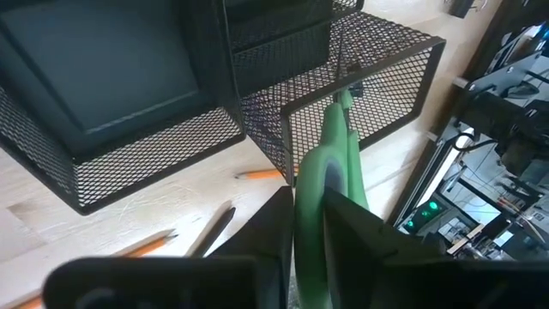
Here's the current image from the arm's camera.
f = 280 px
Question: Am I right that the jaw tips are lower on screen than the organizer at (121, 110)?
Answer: Yes.

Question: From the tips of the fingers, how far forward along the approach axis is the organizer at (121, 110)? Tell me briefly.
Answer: Roughly 75 mm ahead of the tips.

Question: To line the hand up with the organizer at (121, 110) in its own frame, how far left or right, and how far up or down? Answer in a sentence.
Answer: It's 106 mm to the left and 21 mm up in the gripper's frame.

